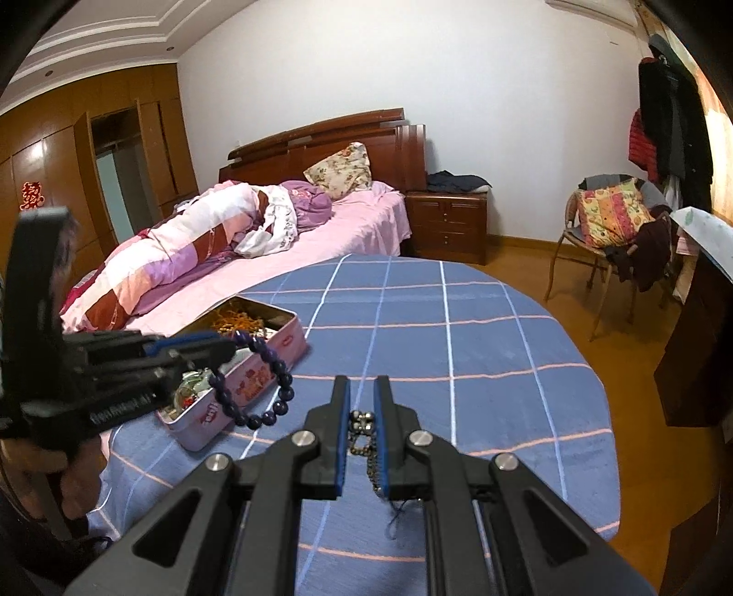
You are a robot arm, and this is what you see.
I need to know which is nearer the camera, pixel (447, 328) or pixel (528, 229). Reply in plain English.
Answer: Between pixel (447, 328) and pixel (528, 229), the lens is nearest to pixel (447, 328).
Let me know the depth of pixel (274, 87). (in meters) Reply in plain English.
Answer: The camera sees pixel (274, 87) at a depth of 1.82 m.
Which is closer: pixel (394, 490), pixel (185, 154)? Reply in plain English.
Answer: In the comparison between pixel (394, 490) and pixel (185, 154), the closer to the camera is pixel (394, 490).
How far does pixel (566, 133) lie from the point of view of this shot, in meters? Reply in plain English.
Answer: The distance from the camera to pixel (566, 133) is 1.23 m.
